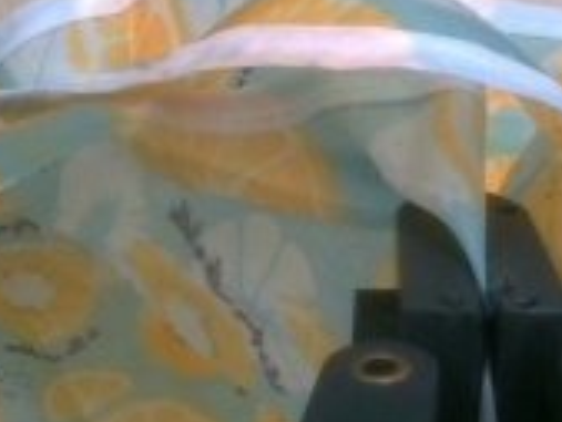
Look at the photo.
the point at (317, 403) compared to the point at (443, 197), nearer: the point at (317, 403)
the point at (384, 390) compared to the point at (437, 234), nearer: the point at (384, 390)
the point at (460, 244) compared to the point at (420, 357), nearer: the point at (420, 357)
